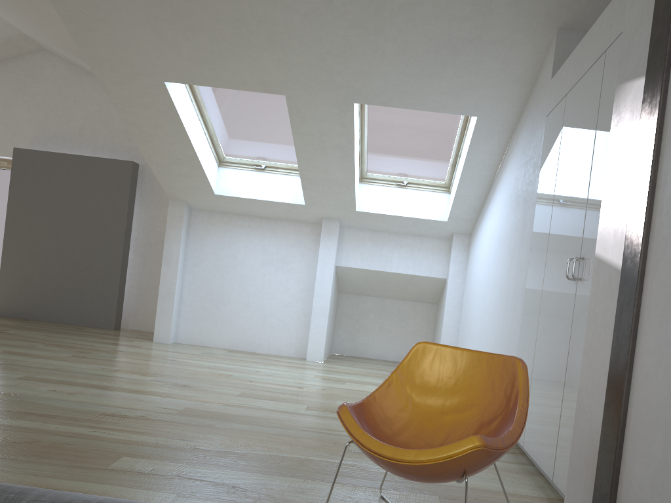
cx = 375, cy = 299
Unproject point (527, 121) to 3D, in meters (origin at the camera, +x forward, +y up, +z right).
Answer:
(4.59, 1.41, 1.19)

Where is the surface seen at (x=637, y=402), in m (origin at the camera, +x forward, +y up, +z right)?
(1.75, -0.31, 0.79)

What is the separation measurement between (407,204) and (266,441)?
399cm

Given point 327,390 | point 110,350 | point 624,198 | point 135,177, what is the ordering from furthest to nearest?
point 135,177 → point 110,350 → point 327,390 → point 624,198

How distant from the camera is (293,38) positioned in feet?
14.2

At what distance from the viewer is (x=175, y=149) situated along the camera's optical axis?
5.93m

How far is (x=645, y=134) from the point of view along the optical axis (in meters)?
1.87

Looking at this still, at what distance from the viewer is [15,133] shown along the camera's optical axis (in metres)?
8.00

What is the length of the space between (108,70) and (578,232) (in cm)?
415

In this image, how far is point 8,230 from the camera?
303 inches

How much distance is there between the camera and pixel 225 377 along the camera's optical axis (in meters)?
5.16

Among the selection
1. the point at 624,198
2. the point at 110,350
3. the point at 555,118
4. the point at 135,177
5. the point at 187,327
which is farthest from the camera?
the point at 135,177

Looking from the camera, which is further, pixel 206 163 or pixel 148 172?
pixel 148 172

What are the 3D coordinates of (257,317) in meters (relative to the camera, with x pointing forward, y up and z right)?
(7.10, -0.21, -1.45)

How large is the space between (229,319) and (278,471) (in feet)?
14.9

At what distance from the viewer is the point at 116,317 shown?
7727 mm

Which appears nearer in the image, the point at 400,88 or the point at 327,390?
the point at 400,88

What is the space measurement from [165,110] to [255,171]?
1483mm

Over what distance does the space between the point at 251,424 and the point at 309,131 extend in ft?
9.58

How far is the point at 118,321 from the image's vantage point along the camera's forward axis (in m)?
7.79

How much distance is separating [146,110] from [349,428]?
4.43 meters

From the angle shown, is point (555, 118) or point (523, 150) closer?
point (555, 118)

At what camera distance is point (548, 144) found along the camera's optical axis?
3850 millimetres
